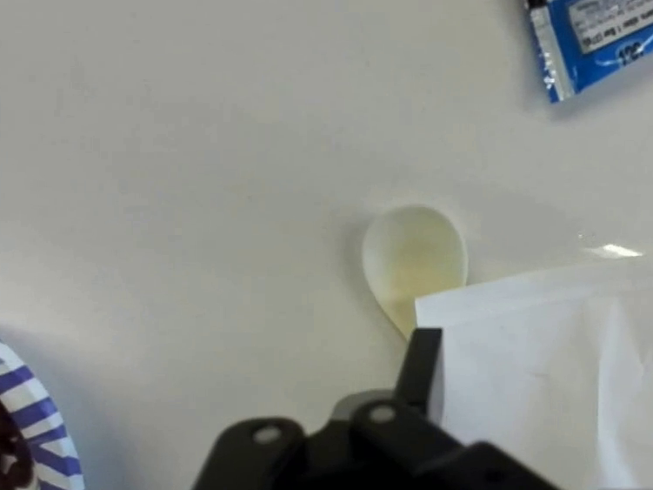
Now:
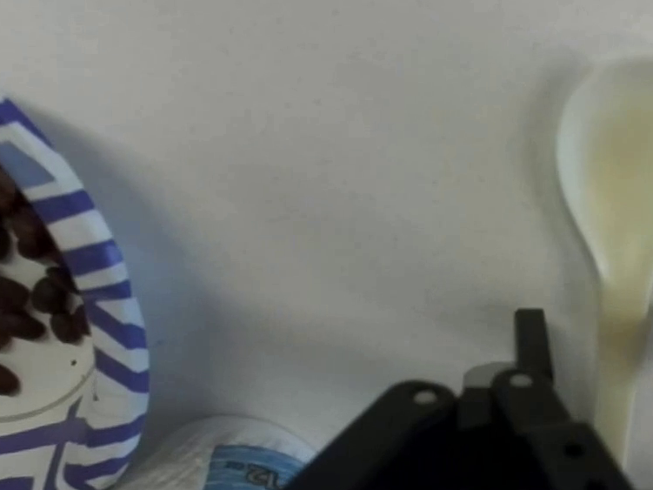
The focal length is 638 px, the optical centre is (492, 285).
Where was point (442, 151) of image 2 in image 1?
[285, 288]
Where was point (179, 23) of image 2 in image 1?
[79, 237]
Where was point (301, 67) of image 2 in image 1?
[173, 251]
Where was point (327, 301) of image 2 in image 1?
[218, 415]
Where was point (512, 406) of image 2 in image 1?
on the gripper
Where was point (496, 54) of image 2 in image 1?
[310, 219]
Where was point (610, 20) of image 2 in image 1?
[381, 186]
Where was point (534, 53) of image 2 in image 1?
[335, 214]
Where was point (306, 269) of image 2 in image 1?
[198, 394]
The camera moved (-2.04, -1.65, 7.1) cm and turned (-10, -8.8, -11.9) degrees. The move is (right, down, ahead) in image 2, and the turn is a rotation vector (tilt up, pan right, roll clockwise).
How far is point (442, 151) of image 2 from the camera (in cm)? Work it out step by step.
In image 1: (285, 288)
Lens distortion: small
Without the rotation = (285, 288) rotated by (10, 8.8, 11.9) degrees = (401, 146)
Disparity in x = 401 - 442 = -41 px
Pixels from centre = 401 - 492 = -91 px
Depth = (focal length * move right - pixels from centre * move ahead) / disparity = (638 * (-2.04) - (-91) * 7.1) / (-41) = (-1301.52 - (-646.1)) / (-41) = -655.42 / (-41) = 16.0 cm
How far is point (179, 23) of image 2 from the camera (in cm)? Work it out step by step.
In image 1: (79, 237)
Lens distortion: small
Without the rotation = (79, 237) rotated by (10, 8.8, 11.9) degrees = (222, 60)
Disparity in x = 222 - 179 = 43 px
Pixels from centre = 222 - 492 = -270 px
Depth = (focal length * move right - pixels from centre * move ahead) / disparity = (638 * (-2.04) - (-270) * 7.1) / 43 = (-1301.52 - (-1917)) / 43 = 615.48 / 43 = 14.3 cm
